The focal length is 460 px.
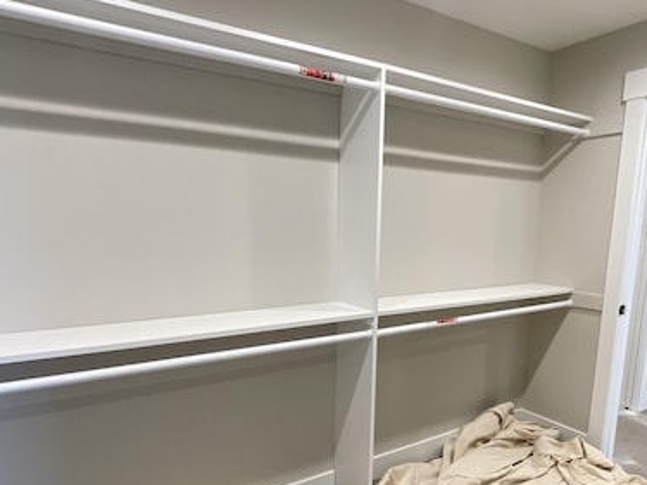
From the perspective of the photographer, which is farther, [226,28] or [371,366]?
[371,366]

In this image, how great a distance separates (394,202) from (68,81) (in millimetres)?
1431

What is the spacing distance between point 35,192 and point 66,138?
0.20 meters

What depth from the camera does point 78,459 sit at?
157 cm

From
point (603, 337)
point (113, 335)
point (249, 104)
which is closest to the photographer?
point (113, 335)

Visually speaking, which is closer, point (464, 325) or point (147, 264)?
point (147, 264)

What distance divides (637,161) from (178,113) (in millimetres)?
2241

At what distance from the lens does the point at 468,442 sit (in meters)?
2.43

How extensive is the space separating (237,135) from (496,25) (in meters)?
1.56

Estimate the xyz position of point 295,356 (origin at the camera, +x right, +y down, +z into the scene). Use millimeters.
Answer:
(-125, 526, 2027)

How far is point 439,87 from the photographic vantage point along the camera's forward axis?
2201mm

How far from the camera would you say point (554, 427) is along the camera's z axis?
8.93 feet

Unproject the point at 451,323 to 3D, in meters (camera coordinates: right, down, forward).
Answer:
(0.60, 0.39, 2.13)

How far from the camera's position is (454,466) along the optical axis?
2.22 m

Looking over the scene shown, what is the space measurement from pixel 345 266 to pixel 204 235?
2.08 ft

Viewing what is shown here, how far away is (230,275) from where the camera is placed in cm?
185

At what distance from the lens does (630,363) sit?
3.33 metres

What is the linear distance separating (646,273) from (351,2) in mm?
2777

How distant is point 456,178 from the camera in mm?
2522

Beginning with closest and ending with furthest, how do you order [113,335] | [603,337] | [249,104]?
1. [113,335]
2. [249,104]
3. [603,337]

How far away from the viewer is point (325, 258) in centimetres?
208

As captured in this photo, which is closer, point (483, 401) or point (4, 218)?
point (4, 218)

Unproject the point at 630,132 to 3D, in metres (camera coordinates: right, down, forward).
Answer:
(1.58, -0.55, 2.45)
